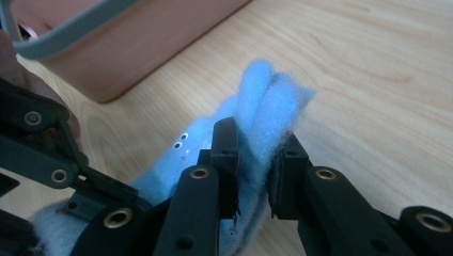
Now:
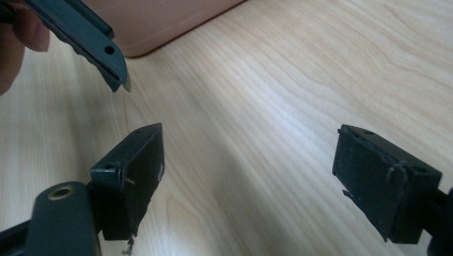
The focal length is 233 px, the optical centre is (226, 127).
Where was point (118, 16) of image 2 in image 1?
[85, 73]
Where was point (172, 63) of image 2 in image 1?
[140, 104]
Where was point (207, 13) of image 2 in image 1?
[165, 55]
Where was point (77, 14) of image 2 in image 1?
moved
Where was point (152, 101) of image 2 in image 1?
[125, 141]
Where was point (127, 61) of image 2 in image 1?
[100, 106]
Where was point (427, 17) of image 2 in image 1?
[342, 42]
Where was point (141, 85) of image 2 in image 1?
[115, 128]
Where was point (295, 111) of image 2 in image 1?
hidden
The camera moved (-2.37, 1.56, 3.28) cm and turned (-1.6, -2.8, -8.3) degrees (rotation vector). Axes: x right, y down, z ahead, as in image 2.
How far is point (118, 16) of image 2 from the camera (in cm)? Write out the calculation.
In image 1: (85, 73)
Lens distortion: small
With the camera's turn undone = (85, 73) rotated by (1.6, 2.8, 8.3) degrees = (108, 49)
Parallax in y = 49 − 16 = 33 px
Pixels from centre = 49 − 127 = -78 px
Depth = (focal length × move down − pixels from centre × move ahead) ÷ parallax = (233 × 1.56 − (-78) × 3.28) ÷ 33 = (363.48 − (-255.84)) ÷ 33 = 619.32 ÷ 33 = 18.8 cm
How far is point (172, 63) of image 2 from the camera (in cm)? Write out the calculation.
In image 1: (140, 104)
Lens distortion: small
With the camera's turn undone = (140, 104) rotated by (1.6, 2.8, 8.3) degrees = (157, 87)
Parallax in y = 87 − 63 = 24 px
Pixels from centre = 87 − 127 = -40 px
Depth = (focal length × move down − pixels from centre × move ahead) ÷ parallax = (233 × 1.56 − (-40) × 3.28) ÷ 24 = (363.48 − (-131.2)) ÷ 24 = 494.68 ÷ 24 = 20.6 cm
